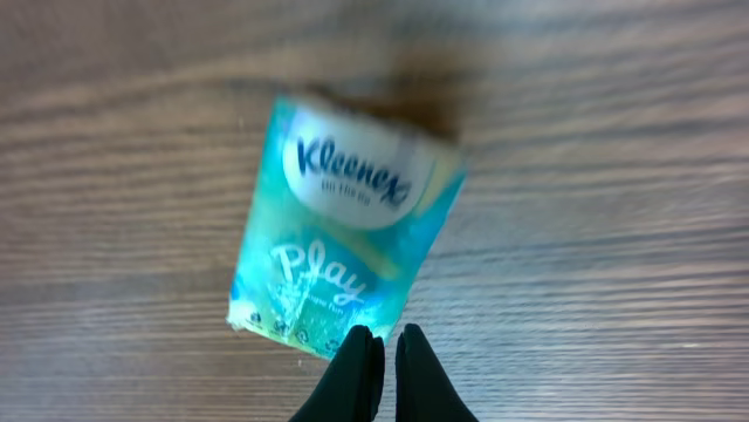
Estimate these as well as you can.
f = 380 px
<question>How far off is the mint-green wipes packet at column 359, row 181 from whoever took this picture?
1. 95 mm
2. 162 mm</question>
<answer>1</answer>
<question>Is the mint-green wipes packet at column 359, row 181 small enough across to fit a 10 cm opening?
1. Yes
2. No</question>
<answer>1</answer>
